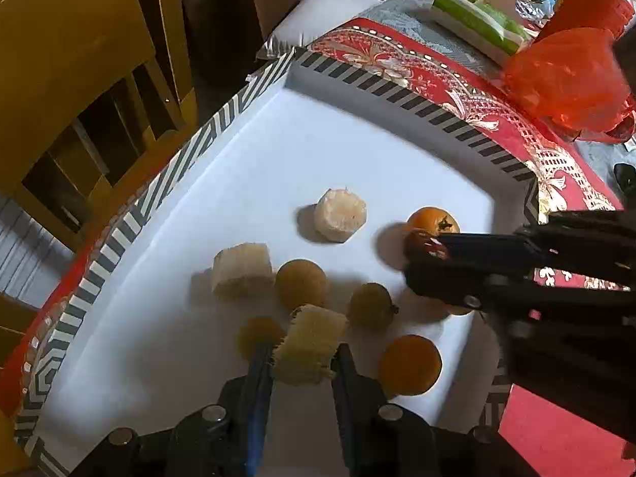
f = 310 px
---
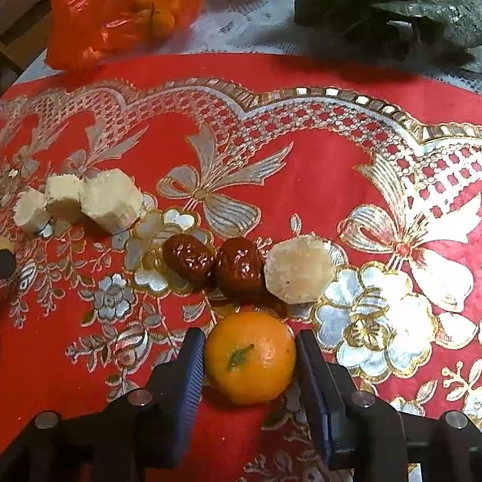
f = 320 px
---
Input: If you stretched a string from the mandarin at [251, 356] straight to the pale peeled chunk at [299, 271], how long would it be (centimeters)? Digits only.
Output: 4.0
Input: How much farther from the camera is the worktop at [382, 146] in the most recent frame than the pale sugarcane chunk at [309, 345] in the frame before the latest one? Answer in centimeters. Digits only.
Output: 5.1
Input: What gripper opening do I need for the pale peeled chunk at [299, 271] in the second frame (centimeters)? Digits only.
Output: 2.9
